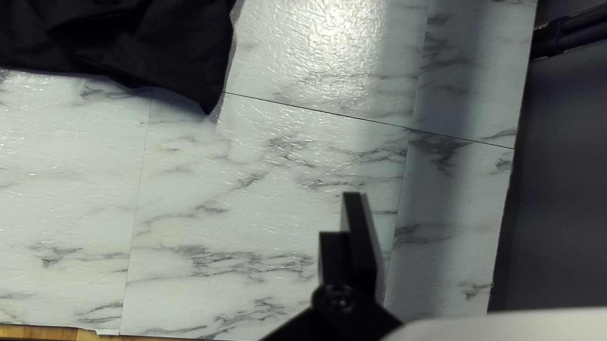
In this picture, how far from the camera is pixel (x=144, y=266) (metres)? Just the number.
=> 0.517
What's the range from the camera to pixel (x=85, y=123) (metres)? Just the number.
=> 0.500
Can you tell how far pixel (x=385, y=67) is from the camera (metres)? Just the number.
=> 0.597
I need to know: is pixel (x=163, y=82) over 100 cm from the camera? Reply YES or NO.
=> NO
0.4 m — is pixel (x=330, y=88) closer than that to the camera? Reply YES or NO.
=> NO
